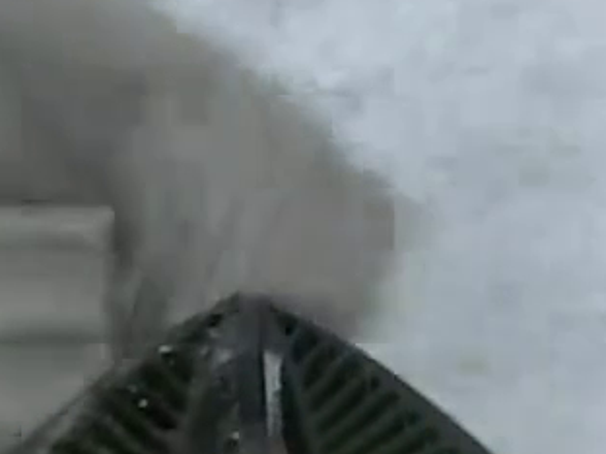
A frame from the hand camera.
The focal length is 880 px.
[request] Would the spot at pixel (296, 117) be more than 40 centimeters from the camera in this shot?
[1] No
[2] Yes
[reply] 1
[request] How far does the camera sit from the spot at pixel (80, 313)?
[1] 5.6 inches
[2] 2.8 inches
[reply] 1
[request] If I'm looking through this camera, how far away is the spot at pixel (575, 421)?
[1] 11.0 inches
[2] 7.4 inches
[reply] 2
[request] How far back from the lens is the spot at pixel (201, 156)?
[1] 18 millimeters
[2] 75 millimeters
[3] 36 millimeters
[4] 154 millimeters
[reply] 4
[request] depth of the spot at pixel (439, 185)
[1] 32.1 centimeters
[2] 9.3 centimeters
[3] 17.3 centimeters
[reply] 3
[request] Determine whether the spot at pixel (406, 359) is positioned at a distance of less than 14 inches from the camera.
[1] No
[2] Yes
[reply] 2
